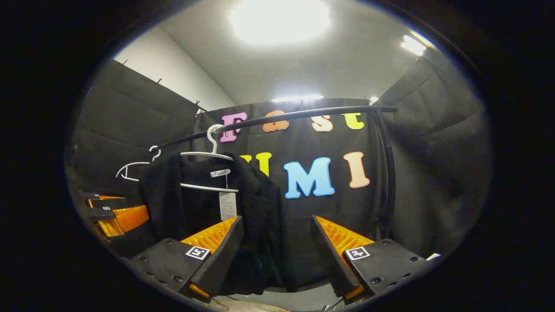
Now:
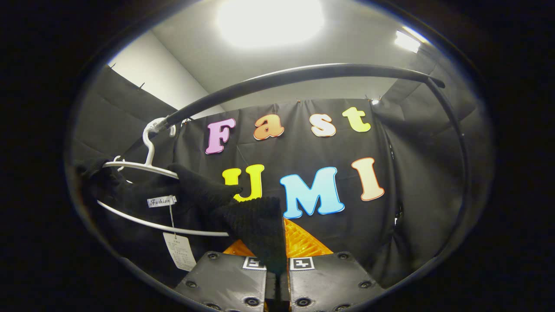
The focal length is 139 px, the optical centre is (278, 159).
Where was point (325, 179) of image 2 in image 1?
[320, 167]
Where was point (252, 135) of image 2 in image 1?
[261, 128]
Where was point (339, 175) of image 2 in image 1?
[332, 164]
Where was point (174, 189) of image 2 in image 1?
[227, 166]
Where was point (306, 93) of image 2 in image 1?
[310, 90]
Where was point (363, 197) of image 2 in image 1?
[351, 185]
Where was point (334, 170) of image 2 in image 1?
[328, 160]
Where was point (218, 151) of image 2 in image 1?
[232, 140]
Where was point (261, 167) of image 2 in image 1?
[268, 154]
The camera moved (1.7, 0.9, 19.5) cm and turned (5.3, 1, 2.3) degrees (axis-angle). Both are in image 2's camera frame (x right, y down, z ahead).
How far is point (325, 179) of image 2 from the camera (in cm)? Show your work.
In image 1: (320, 167)
Lens distortion: small
Without the rotation = (320, 167) rotated by (-5.3, -1, -2.3) degrees = (318, 178)
Shift in x = 318 - 325 = -7 px, too small to triangulate
Estimated depth ≈ 79.4 cm
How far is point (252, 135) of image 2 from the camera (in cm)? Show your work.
In image 1: (261, 128)
Lens distortion: small
Without the rotation = (261, 128) rotated by (-5.3, -1, -2.3) degrees = (258, 142)
Shift in y = 142 - 135 = 7 px, too small to triangulate
Estimated depth ≈ 102.1 cm
